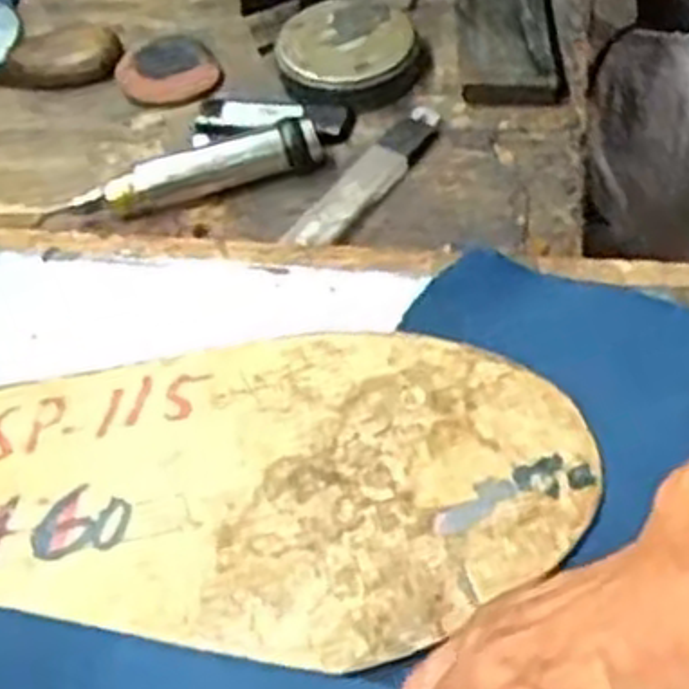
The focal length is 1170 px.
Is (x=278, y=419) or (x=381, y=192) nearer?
(x=278, y=419)

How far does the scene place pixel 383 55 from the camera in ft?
2.005

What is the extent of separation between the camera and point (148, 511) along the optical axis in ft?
1.479

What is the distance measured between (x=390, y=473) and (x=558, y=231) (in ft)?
0.562

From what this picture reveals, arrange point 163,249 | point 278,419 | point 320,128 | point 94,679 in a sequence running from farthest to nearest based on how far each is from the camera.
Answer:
point 320,128 → point 163,249 → point 278,419 → point 94,679

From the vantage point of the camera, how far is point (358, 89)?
60.8 cm

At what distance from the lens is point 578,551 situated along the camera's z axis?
1.382 feet

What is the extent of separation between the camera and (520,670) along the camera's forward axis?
32.9cm

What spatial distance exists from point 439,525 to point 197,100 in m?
0.306

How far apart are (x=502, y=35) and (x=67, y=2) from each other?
26.3cm

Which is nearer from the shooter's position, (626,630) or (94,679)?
(626,630)

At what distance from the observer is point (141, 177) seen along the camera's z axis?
0.574m

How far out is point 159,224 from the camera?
1.913 ft

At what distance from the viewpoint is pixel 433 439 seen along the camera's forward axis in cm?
45.3

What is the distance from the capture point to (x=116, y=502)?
45.4 centimetres

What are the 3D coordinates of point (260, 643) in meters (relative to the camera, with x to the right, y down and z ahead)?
(-0.027, 0.099, 0.415)

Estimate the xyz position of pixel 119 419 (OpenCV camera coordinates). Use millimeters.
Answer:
(-88, 28, 479)

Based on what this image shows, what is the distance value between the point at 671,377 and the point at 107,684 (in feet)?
0.761

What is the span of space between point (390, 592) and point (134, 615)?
88 mm

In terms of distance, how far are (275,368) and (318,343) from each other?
2.1cm

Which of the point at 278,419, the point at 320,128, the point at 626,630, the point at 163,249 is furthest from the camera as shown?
the point at 320,128

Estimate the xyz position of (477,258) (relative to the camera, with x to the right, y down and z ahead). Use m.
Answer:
(0.057, -0.037, 0.496)

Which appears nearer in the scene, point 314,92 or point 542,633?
point 542,633
